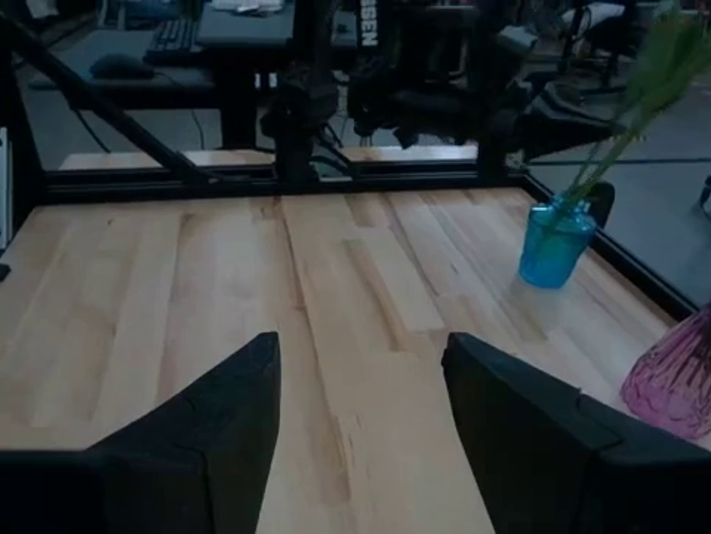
- the teal vase distance to camera: 19.8 inches
- the teal vase tip-to-tip length: 3.8 inches
